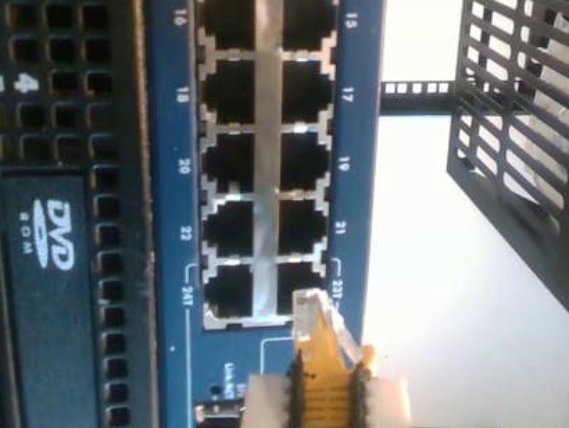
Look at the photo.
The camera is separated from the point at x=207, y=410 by 7 inches.
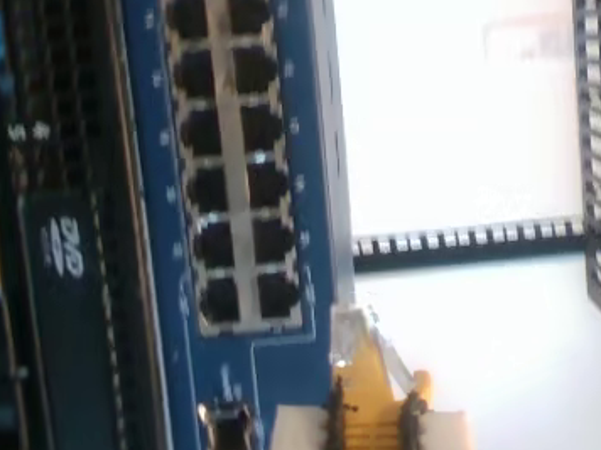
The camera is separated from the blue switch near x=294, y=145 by 10 inches.
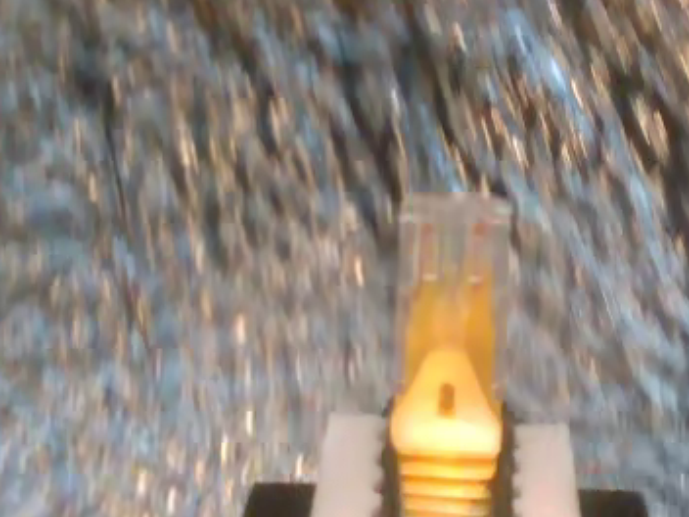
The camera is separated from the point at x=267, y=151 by 10 inches.
